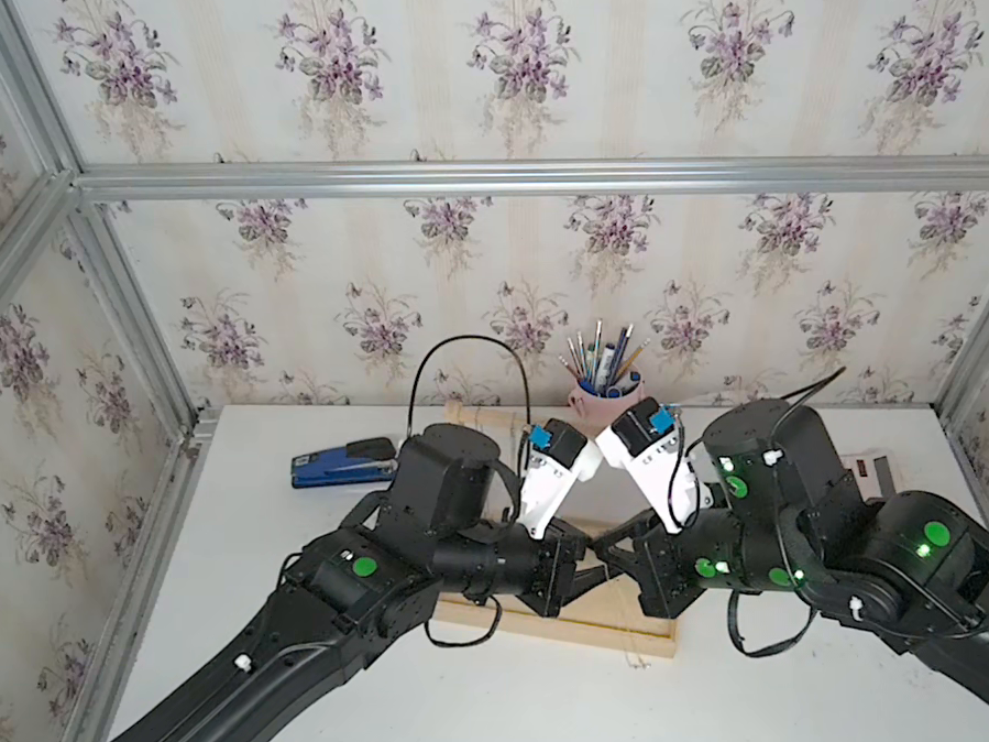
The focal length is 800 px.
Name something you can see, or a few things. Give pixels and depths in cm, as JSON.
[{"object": "pens in pink cup", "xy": [604, 369], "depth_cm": 113.7}]
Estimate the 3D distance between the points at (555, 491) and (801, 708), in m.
0.477
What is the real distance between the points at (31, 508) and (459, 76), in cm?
68.8
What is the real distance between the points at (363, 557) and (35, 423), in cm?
61.4
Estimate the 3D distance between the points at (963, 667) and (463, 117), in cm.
79.7
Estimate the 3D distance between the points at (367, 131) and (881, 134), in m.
0.614
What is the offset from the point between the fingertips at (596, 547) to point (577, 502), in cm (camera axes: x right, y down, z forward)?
-1.7, -3.8, -3.0
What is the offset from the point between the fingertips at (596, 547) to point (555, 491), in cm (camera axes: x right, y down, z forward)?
-3.5, -4.6, -3.2
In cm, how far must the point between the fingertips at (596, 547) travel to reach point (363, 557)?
20.4
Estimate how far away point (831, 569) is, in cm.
45.7
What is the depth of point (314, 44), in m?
0.873
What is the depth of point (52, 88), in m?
0.882
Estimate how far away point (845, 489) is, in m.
0.487
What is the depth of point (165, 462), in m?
1.209
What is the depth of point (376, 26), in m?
0.862
